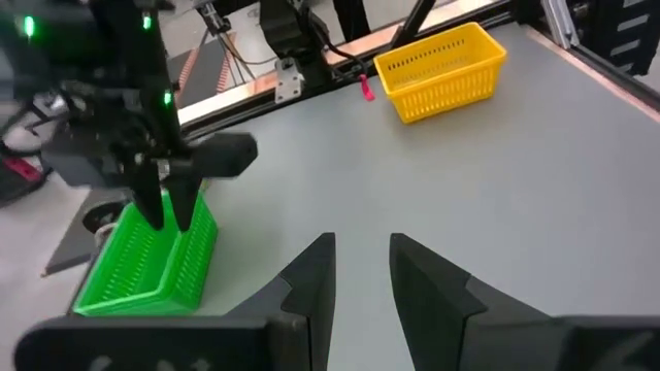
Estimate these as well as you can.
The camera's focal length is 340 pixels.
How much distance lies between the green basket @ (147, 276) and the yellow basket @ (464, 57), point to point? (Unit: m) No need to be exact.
Approximately 0.56 m.
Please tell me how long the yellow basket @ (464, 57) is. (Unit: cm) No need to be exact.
Around 18 cm long.
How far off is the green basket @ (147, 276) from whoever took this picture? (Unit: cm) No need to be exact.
I'd estimate 44 cm.
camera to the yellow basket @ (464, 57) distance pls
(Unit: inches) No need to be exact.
The depth is 20 in.
